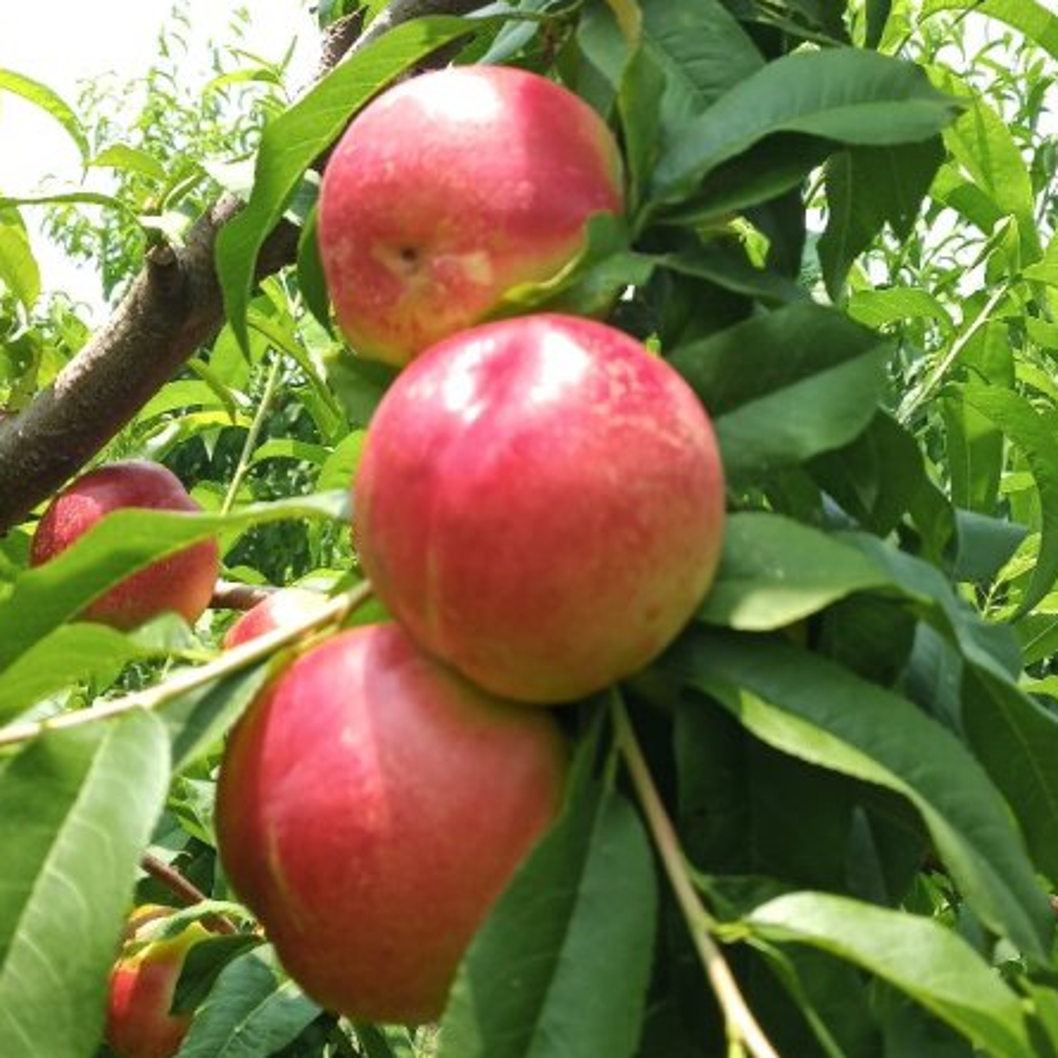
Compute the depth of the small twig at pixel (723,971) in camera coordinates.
Approximately 57.7 cm.
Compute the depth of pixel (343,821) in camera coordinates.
Approximately 61.0 cm.
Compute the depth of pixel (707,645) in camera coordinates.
Approximately 62.1 cm.
